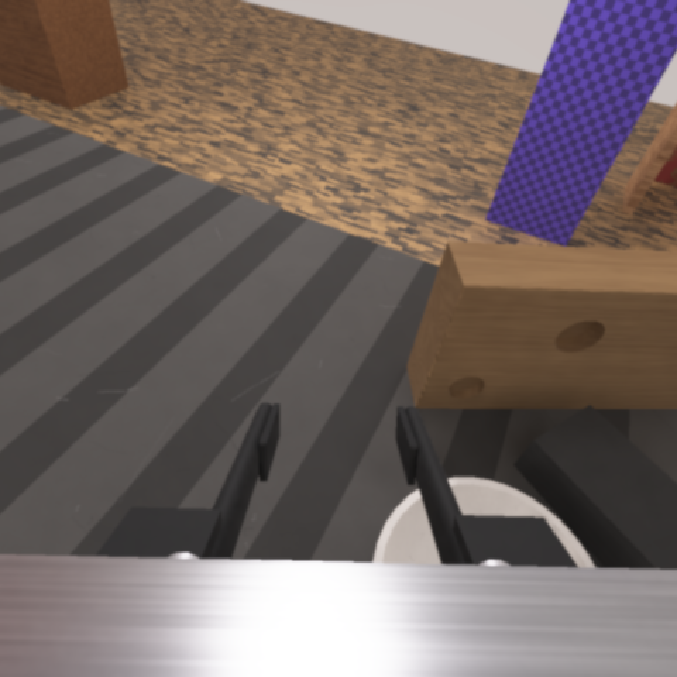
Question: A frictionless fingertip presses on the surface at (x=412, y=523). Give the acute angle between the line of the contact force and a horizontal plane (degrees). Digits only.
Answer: 34

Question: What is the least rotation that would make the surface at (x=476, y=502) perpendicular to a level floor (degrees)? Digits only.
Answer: 33

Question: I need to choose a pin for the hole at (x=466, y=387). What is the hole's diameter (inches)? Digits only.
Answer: 0.7

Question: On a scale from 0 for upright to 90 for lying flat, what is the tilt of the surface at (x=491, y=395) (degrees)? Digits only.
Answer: 0

